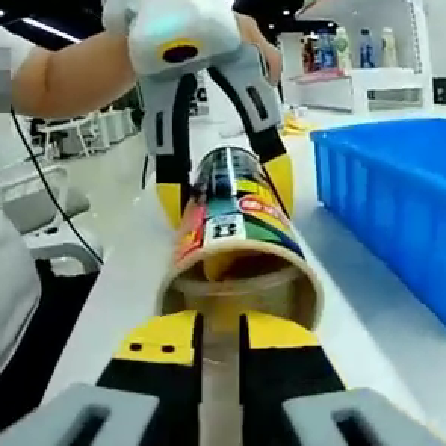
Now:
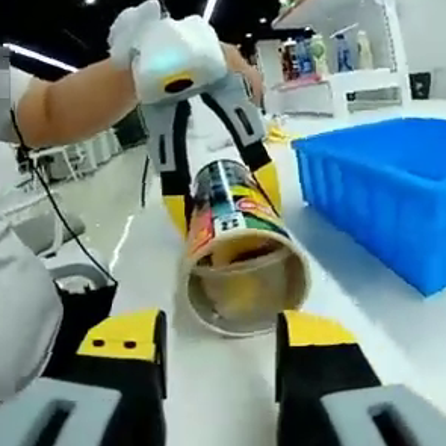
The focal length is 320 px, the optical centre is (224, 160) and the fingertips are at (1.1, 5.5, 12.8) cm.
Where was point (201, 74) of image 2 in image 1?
[208, 42]
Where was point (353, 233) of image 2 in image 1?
[373, 246]
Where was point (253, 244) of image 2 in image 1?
[252, 259]
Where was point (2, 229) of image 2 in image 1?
out of view
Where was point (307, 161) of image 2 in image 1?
[327, 154]
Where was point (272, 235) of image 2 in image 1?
[275, 250]
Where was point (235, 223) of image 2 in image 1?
[231, 229]
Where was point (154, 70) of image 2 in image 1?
[153, 34]
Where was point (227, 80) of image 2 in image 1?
[240, 54]
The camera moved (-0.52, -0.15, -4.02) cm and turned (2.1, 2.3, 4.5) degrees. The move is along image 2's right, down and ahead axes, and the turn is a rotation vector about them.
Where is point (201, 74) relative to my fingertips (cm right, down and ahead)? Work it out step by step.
In image 1: (208, 42)
Lens distortion: too large to triangulate
Estimated depth ~ 23.4 cm
Right of the camera = (x - centre x) * depth / focal length = (201 - 224) * 23.4 / 320 = -1.7 cm
Down from the camera = (y - centre y) * depth / focal length = (74 - 160) * 23.4 / 320 = -6.3 cm
From the fingertips = (right, down, depth) - fingertips = (-1.7, -6.3, 23.4) - (1.1, 5.5, 12.8) = (-2.8, -11.8, 10.6) cm
If I closed now, would that point be between the fingertips? no
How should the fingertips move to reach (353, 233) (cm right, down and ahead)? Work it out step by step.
In image 1: (373, 246)
Lens distortion: too large to triangulate
Estimated depth ~ 24.6 cm
Right of the camera ~ 10.7 cm
Down from the camera ~ 6.1 cm
From the fingertips = (right, down, depth) - fingertips = (10.7, 6.1, 24.6) - (1.1, 5.5, 12.8) = (9.6, 0.6, 11.8) cm
If I closed now, would that point be between the fingertips? no
